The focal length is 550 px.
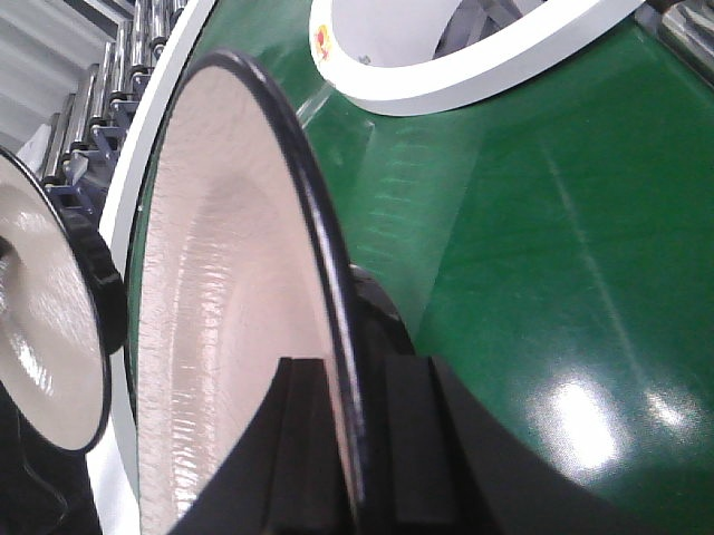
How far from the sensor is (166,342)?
0.245 meters

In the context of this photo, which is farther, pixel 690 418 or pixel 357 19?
pixel 357 19

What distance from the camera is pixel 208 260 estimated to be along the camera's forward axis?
0.732 ft

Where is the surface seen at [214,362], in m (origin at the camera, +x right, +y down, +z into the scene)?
(-0.058, 0.045, 0.228)

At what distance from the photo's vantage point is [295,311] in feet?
0.573

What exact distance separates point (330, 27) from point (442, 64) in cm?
21.1

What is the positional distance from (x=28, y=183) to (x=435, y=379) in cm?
31.7

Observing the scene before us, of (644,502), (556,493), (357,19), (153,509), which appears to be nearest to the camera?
(556,493)

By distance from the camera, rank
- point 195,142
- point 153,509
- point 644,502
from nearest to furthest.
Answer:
point 195,142 < point 153,509 < point 644,502

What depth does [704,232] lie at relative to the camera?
13.36 inches

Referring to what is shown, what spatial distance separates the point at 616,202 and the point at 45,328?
0.405 m

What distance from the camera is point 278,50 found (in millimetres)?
907

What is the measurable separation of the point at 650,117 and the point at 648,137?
0.056ft

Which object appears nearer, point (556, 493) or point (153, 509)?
point (556, 493)

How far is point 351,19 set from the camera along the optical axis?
724 millimetres

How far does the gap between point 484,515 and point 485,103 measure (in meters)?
0.494

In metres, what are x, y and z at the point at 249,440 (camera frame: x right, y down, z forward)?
(-0.017, 0.031, 0.091)

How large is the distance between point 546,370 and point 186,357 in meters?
0.240

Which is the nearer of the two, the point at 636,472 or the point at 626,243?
the point at 636,472

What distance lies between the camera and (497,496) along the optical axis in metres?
0.073

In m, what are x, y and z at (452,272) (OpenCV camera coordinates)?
(0.081, 0.016, 0.458)

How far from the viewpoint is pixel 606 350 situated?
0.348m

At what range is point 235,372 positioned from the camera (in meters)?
0.214
